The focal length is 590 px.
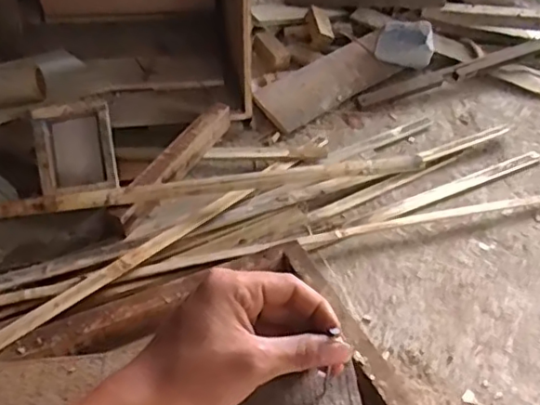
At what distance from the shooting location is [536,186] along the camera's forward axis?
3.897ft

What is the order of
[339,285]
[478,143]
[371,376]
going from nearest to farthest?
1. [371,376]
2. [339,285]
3. [478,143]

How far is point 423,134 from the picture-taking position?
1.301 metres

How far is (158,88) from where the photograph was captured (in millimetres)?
1322

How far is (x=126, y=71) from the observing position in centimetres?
129.6

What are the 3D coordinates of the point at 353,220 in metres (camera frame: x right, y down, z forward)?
(0.158, 0.034, 1.110)

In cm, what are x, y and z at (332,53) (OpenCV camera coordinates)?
(14.9, -35.6, 140.5)

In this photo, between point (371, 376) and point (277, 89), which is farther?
point (277, 89)

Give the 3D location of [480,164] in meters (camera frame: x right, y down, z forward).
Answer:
(0.444, -0.079, 1.228)

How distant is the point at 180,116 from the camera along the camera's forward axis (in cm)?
132.1

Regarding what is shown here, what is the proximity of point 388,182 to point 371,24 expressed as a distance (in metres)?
0.529

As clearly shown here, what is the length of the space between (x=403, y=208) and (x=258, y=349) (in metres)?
0.843

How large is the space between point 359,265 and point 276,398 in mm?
675

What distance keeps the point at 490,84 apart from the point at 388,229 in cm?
56.4

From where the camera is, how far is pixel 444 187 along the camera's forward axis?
1177mm

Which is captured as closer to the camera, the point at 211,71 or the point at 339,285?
the point at 339,285

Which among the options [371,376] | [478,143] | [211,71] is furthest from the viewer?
[211,71]

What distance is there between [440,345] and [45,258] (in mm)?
683

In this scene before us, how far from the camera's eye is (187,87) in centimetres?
131.8

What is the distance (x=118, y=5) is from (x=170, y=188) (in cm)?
62.4

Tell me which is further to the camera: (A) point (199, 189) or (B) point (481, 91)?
(B) point (481, 91)

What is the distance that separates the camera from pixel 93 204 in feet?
3.341

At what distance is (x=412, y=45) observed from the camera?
4.524ft
